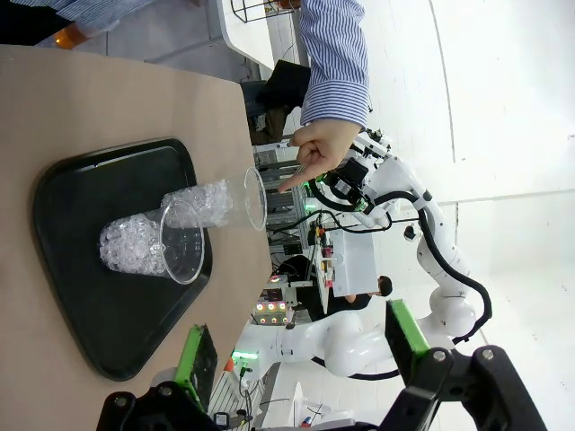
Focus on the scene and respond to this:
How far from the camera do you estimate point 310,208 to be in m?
2.593

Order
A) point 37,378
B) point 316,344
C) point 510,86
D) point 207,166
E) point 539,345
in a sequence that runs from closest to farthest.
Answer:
point 37,378, point 207,166, point 316,344, point 539,345, point 510,86

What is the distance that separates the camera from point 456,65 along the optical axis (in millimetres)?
3350

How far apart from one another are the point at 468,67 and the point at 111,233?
4.361 metres

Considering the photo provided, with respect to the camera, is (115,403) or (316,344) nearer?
(115,403)

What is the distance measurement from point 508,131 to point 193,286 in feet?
14.349

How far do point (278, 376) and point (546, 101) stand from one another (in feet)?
15.922

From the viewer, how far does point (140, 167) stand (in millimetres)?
418

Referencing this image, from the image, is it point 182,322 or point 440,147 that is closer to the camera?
point 182,322

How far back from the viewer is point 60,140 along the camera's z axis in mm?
275

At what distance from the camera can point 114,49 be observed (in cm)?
135.5

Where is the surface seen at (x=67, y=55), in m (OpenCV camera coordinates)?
(-0.258, -0.202, 0.262)

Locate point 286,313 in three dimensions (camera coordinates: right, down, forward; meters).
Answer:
(-0.087, 0.775, 3.053)

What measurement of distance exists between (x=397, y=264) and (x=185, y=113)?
3994mm

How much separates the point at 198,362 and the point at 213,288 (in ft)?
1.727

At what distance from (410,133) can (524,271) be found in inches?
104.88

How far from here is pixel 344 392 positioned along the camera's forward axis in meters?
2.877

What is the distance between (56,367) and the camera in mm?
246

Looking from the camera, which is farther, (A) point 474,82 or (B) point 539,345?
(A) point 474,82

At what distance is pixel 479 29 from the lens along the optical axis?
307.3 cm

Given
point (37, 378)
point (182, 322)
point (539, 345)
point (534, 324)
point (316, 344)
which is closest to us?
point (37, 378)

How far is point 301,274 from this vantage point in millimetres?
3095

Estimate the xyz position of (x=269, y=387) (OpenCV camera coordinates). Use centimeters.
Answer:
(-26.5, 162.0, 314.1)
